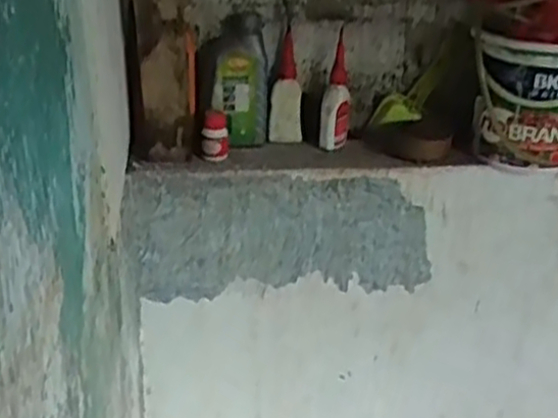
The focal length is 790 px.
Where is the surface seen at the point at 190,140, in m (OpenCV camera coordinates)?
(-0.139, -0.108, 1.241)

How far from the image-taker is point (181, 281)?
1298mm

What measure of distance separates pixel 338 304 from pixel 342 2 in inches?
19.83

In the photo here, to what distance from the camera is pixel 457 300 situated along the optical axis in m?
1.37

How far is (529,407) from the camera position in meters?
1.51

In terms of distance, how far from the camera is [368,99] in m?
1.38

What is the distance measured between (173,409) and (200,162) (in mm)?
460

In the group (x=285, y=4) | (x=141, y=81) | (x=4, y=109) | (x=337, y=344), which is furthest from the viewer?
(x=337, y=344)

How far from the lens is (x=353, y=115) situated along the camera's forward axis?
133.9 cm

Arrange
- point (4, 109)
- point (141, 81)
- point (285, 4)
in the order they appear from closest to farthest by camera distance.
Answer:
point (4, 109)
point (141, 81)
point (285, 4)

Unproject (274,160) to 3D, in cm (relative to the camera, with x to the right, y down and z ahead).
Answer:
(-0.7, -7.8, 127.8)

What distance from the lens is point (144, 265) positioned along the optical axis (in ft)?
4.18

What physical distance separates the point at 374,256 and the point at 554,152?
32.2cm

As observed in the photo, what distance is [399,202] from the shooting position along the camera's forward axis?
1.26m

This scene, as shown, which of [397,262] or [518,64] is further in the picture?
[397,262]

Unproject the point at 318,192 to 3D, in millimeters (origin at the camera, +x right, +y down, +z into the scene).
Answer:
(62, -26, 1248)

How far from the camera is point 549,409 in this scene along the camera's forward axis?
59.66 inches

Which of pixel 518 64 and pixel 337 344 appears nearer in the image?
pixel 518 64

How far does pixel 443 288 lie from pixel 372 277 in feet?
0.40

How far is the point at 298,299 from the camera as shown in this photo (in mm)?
1351

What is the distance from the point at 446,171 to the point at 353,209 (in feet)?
0.53

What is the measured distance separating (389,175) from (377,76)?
0.711ft
